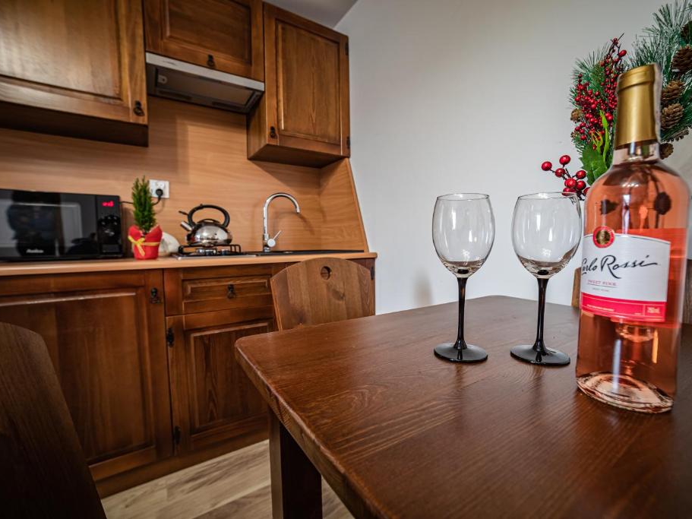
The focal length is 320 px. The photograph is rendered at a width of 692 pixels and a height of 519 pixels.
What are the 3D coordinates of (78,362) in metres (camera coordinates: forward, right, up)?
(1.13, -0.94, -0.37)

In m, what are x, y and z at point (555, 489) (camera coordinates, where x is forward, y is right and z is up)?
(0.22, 0.15, -0.16)

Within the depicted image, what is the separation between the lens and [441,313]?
747 mm

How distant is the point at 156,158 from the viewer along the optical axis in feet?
5.95

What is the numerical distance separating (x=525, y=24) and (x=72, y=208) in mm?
1917

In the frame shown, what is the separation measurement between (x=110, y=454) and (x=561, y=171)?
5.62 feet

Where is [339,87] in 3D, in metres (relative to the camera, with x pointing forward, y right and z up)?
(2.03, -0.04, 1.11)

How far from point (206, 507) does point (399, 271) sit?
1278mm

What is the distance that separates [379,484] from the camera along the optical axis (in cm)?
22

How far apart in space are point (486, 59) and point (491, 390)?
134 cm

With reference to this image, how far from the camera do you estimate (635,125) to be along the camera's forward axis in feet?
1.00

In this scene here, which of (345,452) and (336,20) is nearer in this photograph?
(345,452)

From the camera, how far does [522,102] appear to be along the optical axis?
1132 millimetres

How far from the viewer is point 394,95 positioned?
1704mm

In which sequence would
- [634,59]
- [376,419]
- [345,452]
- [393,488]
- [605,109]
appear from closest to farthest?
[393,488] < [345,452] < [376,419] < [605,109] < [634,59]

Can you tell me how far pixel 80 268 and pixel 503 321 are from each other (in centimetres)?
134

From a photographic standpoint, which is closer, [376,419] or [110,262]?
[376,419]

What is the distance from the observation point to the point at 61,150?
1.59 m

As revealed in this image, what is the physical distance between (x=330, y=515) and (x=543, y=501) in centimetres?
116

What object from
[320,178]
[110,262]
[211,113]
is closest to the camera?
[110,262]

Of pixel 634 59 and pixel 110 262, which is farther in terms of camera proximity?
pixel 110 262

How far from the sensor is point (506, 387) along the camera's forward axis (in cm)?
37

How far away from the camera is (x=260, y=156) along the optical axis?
206 cm
